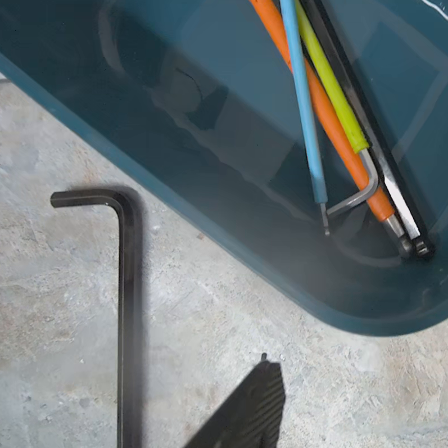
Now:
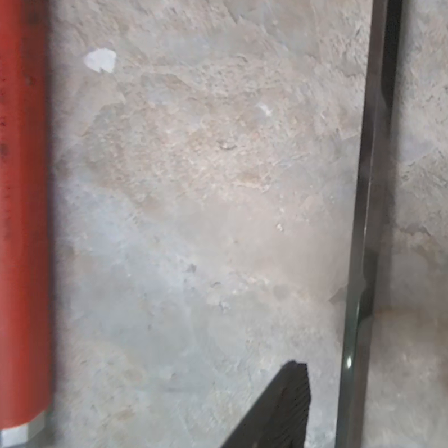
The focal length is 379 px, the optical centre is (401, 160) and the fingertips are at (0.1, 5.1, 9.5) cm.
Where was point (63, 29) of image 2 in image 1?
out of view
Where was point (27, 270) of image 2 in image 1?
out of view
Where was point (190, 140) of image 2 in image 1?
[27, 320]
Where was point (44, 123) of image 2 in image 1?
out of view
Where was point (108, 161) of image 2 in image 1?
out of view
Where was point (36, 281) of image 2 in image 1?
out of view
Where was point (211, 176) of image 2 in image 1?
[40, 338]
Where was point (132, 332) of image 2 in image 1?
out of view
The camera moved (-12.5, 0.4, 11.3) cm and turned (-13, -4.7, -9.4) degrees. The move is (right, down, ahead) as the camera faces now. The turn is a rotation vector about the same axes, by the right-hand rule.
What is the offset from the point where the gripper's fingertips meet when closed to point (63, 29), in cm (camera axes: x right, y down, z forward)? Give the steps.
Same point in image 1: out of view, so can't triangulate
Depth ≈ 11.2 cm
Right of the camera ≈ -10.0 cm
Down from the camera ≈ -3.7 cm
From the fingertips = (right, down, depth) - fingertips = (-10.0, -3.7, 11.2) - (0.1, 5.1, 9.5) = (-10.1, -8.8, 1.7) cm
If I closed now, would that point be between the fingertips? no
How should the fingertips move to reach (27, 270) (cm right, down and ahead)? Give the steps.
Same point in image 1: out of view, so can't triangulate
Depth ≈ 11.2 cm
Right of the camera ≈ -11.1 cm
Down from the camera ≈ 3.0 cm
From the fingertips = (right, down, depth) - fingertips = (-11.1, 3.0, 11.2) - (0.1, 5.1, 9.5) = (-11.2, -2.1, 1.7) cm
If I closed now, would that point be between the fingertips? no
